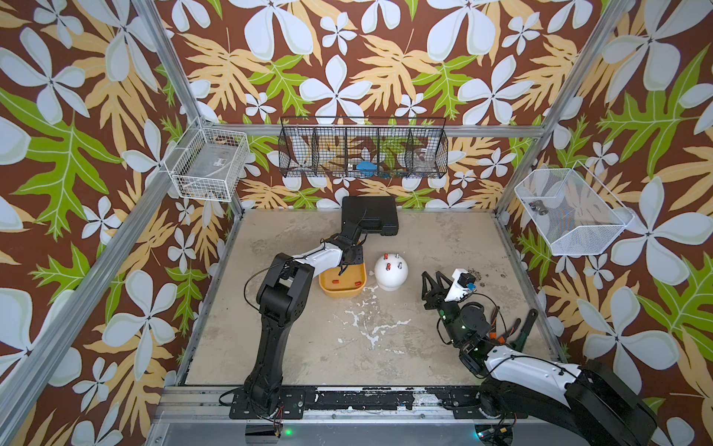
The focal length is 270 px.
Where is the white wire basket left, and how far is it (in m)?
(217, 171), 0.836 m
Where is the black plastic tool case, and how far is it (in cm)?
(360, 213), 115.8 cm
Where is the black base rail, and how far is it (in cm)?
(292, 402), 75.5 cm
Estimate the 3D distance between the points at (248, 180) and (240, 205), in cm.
15.5
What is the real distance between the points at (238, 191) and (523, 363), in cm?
114.9
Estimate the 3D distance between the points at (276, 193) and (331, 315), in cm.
59.9
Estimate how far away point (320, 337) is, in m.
0.882
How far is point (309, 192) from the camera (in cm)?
119.5
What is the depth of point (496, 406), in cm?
66.0
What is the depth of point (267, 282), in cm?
58.8
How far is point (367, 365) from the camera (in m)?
0.823
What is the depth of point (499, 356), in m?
0.598
